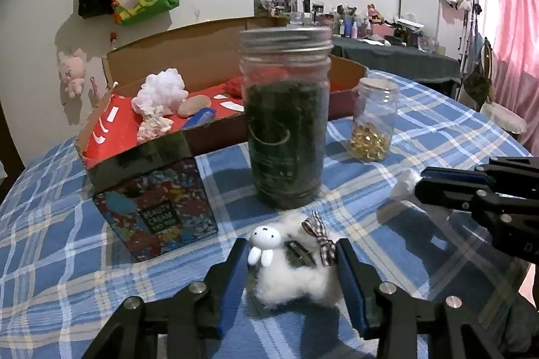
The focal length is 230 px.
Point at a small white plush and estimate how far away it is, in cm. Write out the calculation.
Location: (264, 237)
Edges: (263, 265), (267, 225)
Size in the image = √((267 − 263)² + (265 − 225)²) = 40 px
True size ≈ 2.1 cm
Depth = focal length × true size / size in the image = 230 × 2.1 / 40 = 12.1 cm
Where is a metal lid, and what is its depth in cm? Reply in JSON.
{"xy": [287, 38], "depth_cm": 10.0}
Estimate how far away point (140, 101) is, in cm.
27.8
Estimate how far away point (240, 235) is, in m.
0.147
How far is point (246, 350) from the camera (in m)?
0.097
